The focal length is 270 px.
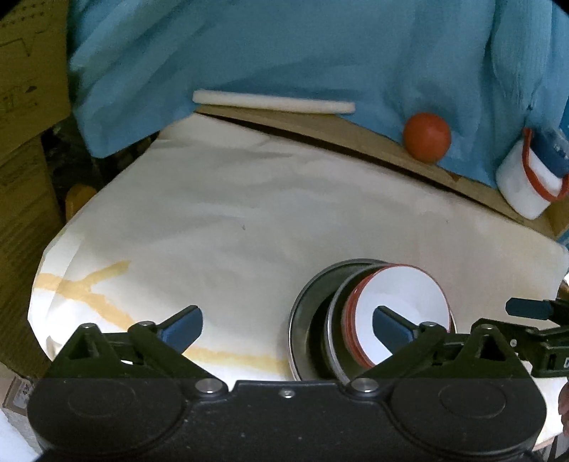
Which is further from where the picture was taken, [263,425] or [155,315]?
[155,315]

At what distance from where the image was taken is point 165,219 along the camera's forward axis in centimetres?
27.7

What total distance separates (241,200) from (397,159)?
21.0 centimetres

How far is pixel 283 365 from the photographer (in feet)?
0.700

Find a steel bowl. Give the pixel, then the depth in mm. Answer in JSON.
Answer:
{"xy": [336, 334], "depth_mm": 184}

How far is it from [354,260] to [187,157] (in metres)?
0.260

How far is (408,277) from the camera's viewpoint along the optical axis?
19.5 cm

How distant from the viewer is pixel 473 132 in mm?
307

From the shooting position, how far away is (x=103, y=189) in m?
0.261

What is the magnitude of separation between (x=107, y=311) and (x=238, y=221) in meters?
0.171

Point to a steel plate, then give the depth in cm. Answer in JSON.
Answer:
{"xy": [302, 313], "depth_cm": 21.7}

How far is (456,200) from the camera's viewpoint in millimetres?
366

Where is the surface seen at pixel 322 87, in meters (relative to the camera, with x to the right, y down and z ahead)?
(0.053, -0.232, 0.339)

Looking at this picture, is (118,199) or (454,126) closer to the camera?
(118,199)

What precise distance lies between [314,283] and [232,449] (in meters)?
0.201

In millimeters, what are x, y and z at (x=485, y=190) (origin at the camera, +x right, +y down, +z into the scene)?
(306, -86, 319)

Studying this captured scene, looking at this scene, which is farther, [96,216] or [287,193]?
[287,193]

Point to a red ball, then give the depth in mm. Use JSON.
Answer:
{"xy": [427, 137], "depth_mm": 289}

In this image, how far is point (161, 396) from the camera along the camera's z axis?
5.0 cm

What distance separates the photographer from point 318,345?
19.7cm

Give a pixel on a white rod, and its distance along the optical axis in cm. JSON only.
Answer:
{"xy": [274, 103], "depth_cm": 32.5}
